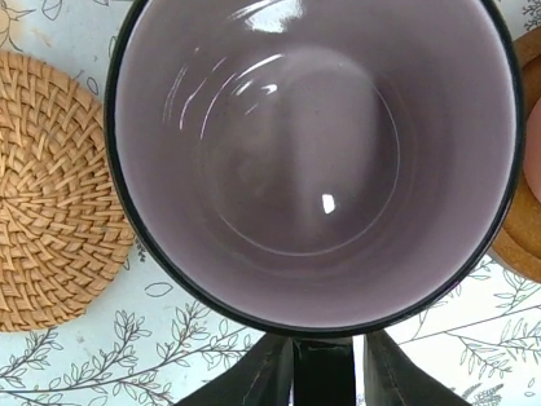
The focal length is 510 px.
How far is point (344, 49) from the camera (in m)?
0.145
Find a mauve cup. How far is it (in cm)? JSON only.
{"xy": [313, 120], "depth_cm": 16.1}
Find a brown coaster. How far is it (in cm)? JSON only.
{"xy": [535, 243], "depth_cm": 20.5}
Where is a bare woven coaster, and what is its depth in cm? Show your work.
Location: (26, 232)
Endpoints: (27, 57), (27, 329)
Apparent span = 329 - 57 = 272 px
Actual span: about 9.7 cm
Depth = focal length * actual span / apparent span = 510 * 9.7 / 272 = 18.2 cm
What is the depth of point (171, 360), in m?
0.201
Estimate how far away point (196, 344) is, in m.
0.202
